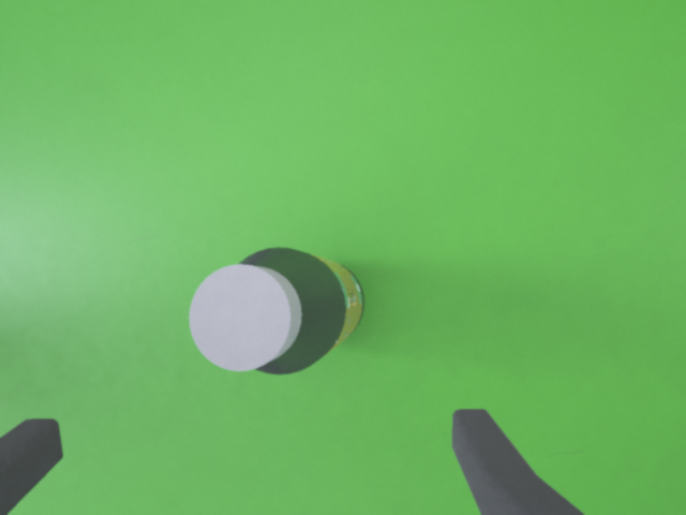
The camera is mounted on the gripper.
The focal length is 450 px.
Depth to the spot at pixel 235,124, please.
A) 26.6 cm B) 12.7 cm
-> A) 26.6 cm
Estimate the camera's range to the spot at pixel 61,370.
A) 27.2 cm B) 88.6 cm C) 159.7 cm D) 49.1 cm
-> A) 27.2 cm
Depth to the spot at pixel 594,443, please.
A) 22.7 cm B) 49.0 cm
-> A) 22.7 cm
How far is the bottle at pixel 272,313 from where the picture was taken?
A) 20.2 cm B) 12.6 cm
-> B) 12.6 cm
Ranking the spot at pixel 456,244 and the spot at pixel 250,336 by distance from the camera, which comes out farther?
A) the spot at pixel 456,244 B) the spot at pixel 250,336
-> A) the spot at pixel 456,244
